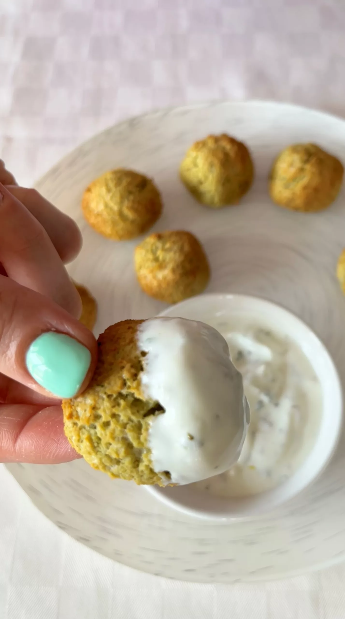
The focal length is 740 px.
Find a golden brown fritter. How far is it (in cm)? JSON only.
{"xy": [115, 410], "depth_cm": 17.9}
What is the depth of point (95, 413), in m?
0.180
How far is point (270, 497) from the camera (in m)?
0.234
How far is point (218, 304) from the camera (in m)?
0.259
